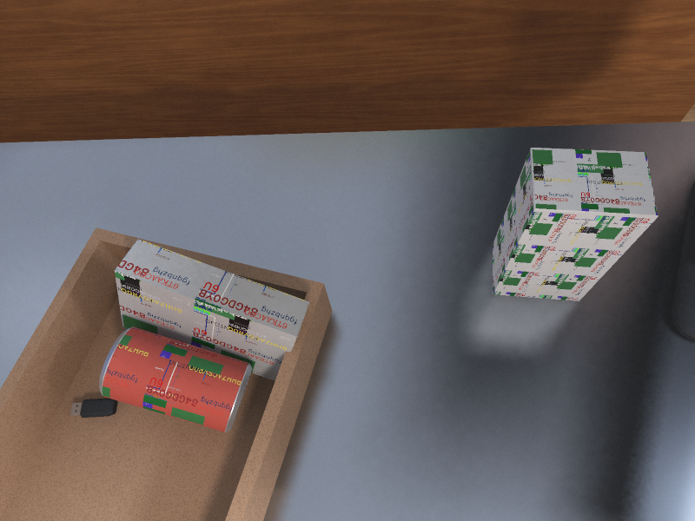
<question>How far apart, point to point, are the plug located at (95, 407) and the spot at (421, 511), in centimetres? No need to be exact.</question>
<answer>approx. 34 cm</answer>
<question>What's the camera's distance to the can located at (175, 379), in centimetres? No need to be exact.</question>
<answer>approx. 42 cm</answer>
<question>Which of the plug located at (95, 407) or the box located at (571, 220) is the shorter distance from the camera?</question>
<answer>the box</answer>
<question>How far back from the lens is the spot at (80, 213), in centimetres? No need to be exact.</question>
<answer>approx. 63 cm</answer>
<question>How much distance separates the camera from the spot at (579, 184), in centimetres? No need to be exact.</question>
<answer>approx. 38 cm</answer>
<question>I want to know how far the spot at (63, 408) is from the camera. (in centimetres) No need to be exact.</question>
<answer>approx. 51 cm</answer>
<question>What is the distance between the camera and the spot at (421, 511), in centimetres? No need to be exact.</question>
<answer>approx. 44 cm</answer>
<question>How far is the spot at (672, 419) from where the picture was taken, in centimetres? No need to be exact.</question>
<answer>approx. 46 cm</answer>
